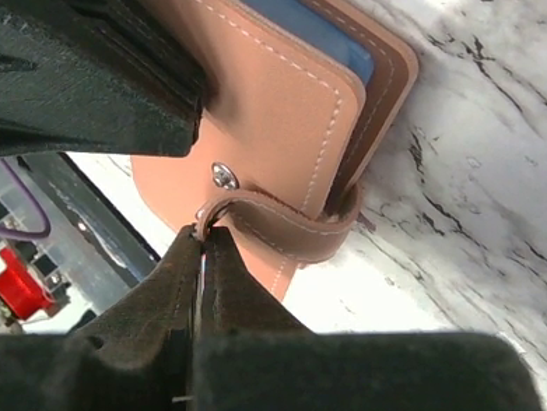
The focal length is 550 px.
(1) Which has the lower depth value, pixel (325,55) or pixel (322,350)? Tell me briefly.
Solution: Between pixel (325,55) and pixel (322,350), the one more in the foreground is pixel (322,350).
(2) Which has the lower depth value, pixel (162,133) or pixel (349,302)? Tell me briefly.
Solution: Between pixel (162,133) and pixel (349,302), the one more in the foreground is pixel (162,133).
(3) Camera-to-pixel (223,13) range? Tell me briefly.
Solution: The range from the camera to pixel (223,13) is 9.6 cm.
